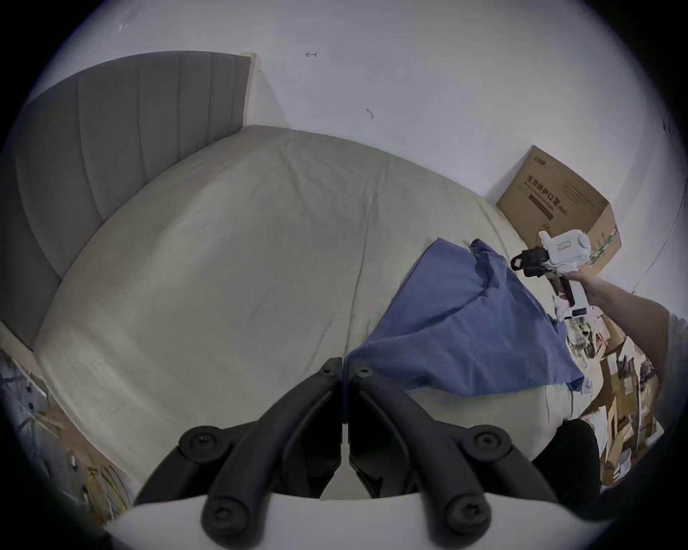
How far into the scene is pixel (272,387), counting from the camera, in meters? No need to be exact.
The depth is 0.18 m.
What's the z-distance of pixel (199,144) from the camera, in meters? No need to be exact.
Roughly 0.47 m.
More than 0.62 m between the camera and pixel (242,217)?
no
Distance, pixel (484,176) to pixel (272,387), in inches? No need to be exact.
My estimate is 52 in.
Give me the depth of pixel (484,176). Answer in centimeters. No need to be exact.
That's 90 cm.
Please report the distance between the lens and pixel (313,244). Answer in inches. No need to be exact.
Estimated at 12 in.
